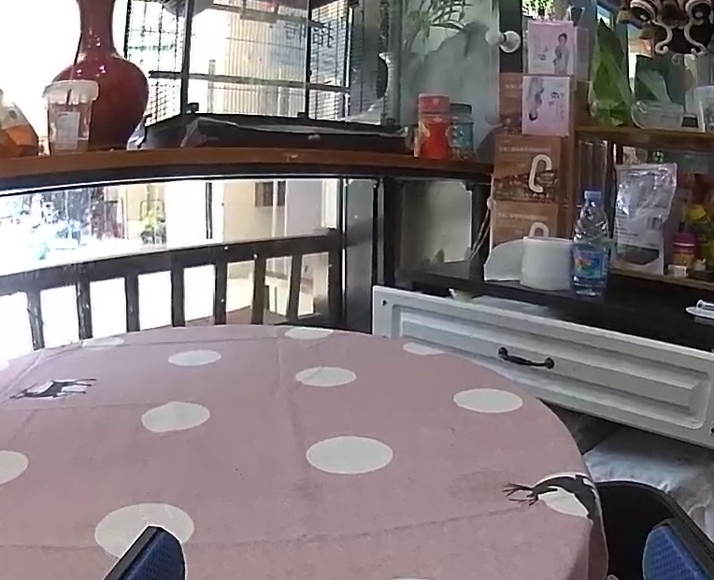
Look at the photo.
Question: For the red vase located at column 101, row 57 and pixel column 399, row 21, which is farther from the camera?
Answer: pixel column 399, row 21

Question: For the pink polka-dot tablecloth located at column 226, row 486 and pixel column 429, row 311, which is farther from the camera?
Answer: pixel column 429, row 311

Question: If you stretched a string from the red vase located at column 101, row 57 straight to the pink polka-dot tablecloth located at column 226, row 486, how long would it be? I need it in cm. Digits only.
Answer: 102.4

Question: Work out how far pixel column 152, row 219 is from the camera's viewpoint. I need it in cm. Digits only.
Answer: 154.9

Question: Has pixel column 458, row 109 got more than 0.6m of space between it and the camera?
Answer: yes

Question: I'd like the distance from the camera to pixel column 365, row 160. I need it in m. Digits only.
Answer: 1.188

